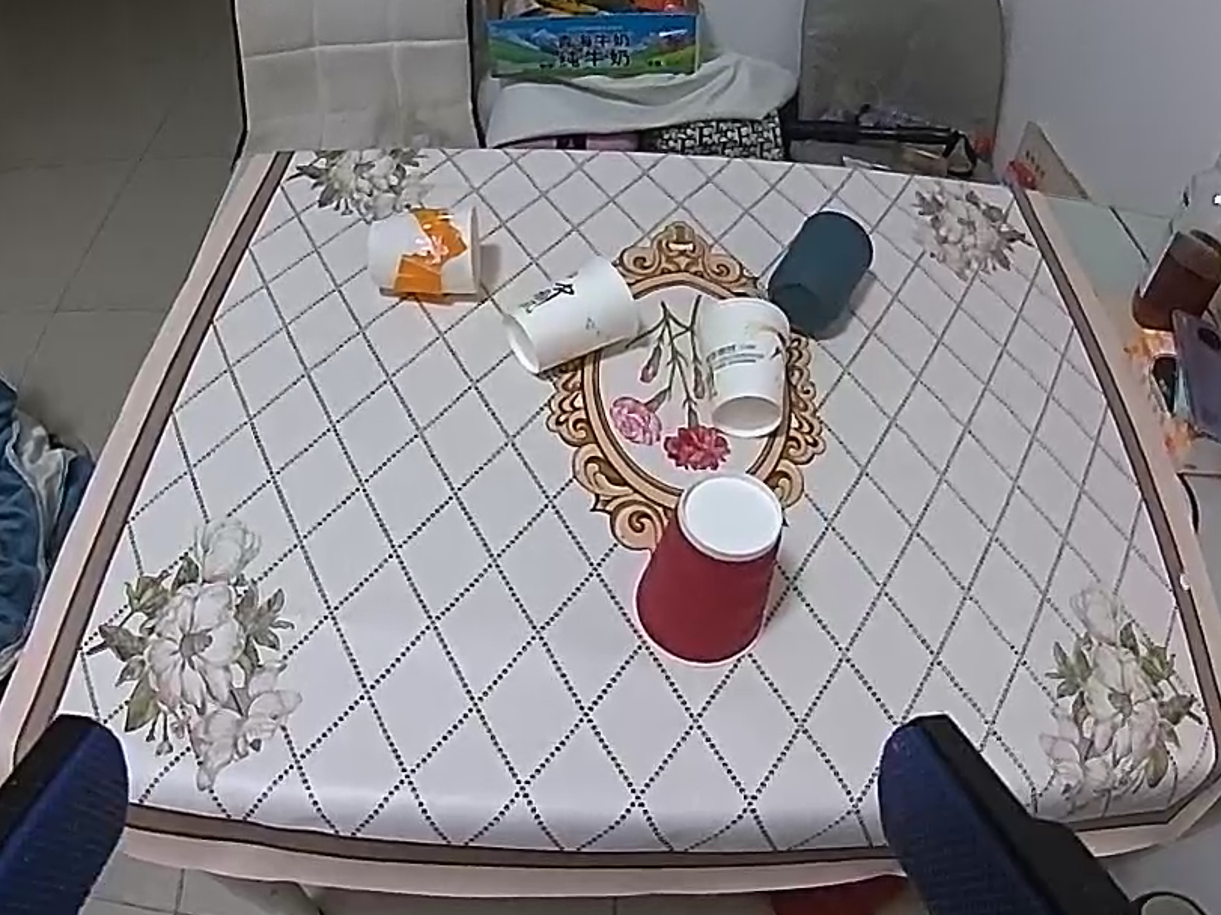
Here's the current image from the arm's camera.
From the camera's view, can you rule out the orange-and-white cup seen at (419,253) being to the right of the red cup seen at (703,580)?
=> yes
In a horizontally flipped copy of this photo, which side of the orange-and-white cup seen at (419,253) would the red cup seen at (703,580) be on: left or right?
=> left
Suppose the gripper picks items starting from the bottom of the frame and working up. Which of the red cup seen at (703,580) or the orange-and-white cup seen at (419,253) does it pick first?
=> the red cup
